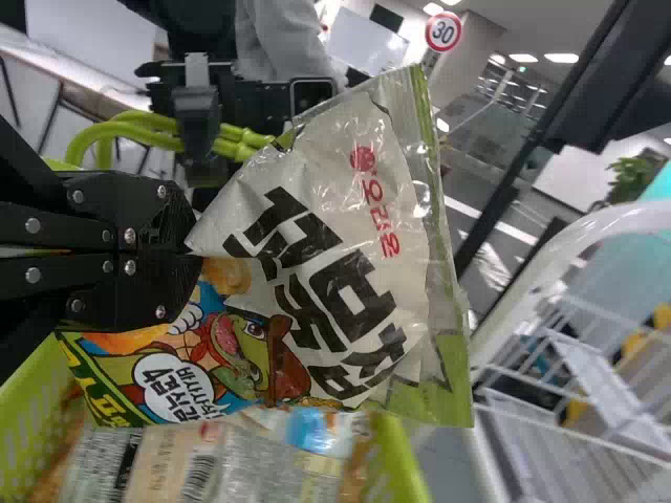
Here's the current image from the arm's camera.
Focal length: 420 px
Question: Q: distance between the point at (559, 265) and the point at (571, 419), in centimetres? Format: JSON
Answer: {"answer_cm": 196.9}

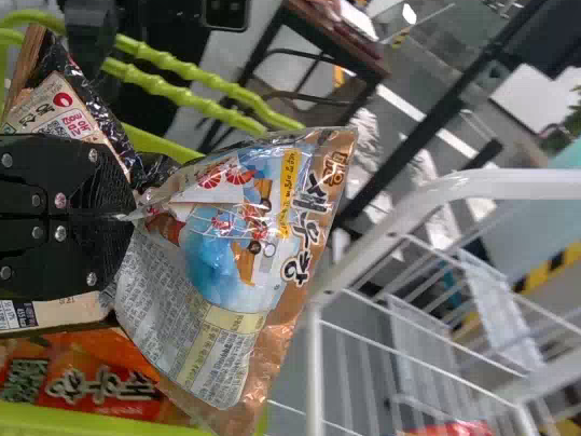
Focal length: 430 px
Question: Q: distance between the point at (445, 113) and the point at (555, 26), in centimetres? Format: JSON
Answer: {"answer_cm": 46.2}

